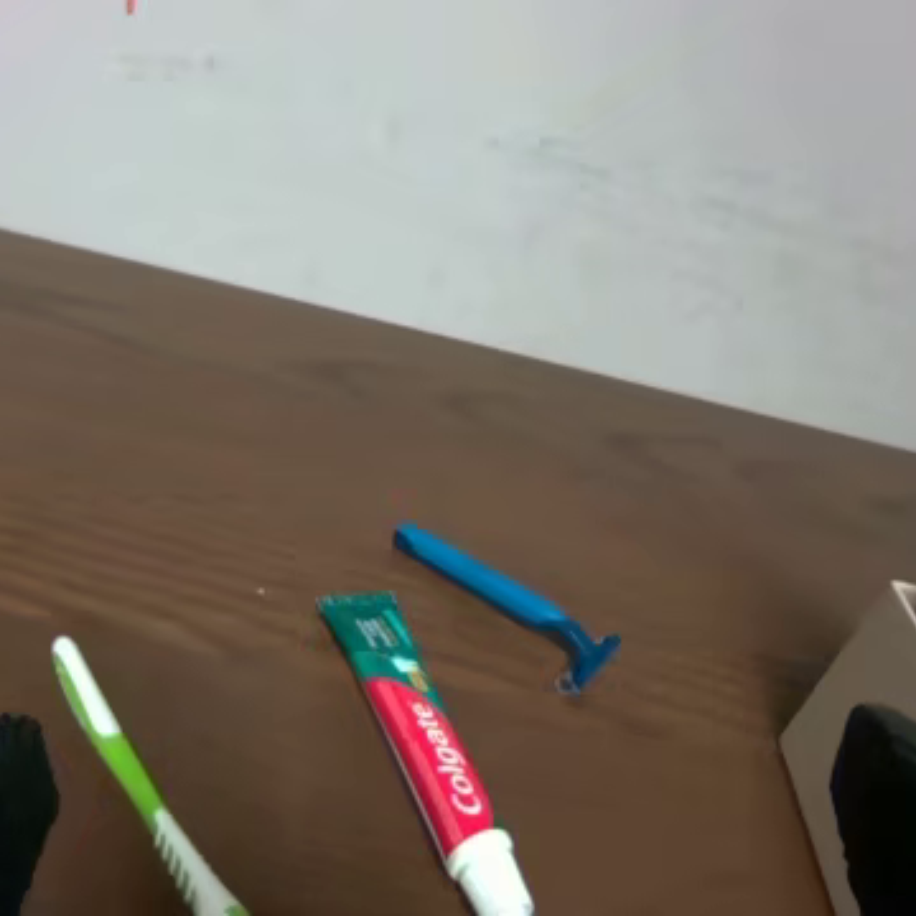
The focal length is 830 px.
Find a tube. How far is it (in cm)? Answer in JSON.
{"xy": [362, 614], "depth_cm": 33.4}
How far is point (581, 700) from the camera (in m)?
0.342
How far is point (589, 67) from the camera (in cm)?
51.6
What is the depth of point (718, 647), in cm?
39.4
